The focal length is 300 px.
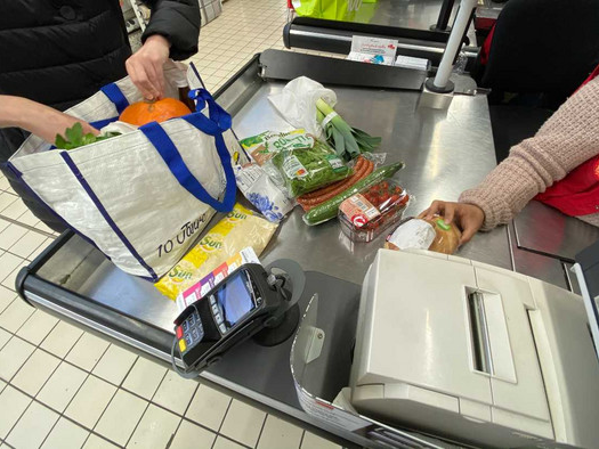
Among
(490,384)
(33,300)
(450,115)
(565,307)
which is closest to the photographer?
(490,384)

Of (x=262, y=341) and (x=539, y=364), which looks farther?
(x=262, y=341)

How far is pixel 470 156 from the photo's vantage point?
1000 millimetres

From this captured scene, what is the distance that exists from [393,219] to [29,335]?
1.74 m

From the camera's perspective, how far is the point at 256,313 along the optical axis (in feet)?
1.48

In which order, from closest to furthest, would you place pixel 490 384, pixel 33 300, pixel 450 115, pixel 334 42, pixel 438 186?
pixel 490 384 → pixel 33 300 → pixel 438 186 → pixel 450 115 → pixel 334 42

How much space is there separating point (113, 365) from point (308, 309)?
1341 mm

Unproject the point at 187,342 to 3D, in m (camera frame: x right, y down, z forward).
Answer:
(-0.18, 0.19, 0.49)

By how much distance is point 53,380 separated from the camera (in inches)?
52.8

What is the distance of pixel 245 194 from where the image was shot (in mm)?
841

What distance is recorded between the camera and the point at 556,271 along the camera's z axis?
0.72 meters

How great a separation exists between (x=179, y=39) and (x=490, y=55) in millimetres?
1413

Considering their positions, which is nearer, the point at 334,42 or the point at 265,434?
the point at 265,434

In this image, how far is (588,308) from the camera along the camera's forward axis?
388 mm

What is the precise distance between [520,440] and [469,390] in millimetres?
98

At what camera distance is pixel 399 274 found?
0.44 meters

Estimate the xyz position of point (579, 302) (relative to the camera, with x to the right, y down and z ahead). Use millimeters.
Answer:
(438, 122, 459)

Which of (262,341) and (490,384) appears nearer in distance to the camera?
(490,384)

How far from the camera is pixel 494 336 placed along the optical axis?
1.29 feet

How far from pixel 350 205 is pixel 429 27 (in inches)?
68.6

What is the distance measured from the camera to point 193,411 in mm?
1232

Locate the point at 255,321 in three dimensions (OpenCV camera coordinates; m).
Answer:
(-0.07, 0.15, 0.48)

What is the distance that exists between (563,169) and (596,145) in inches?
3.4
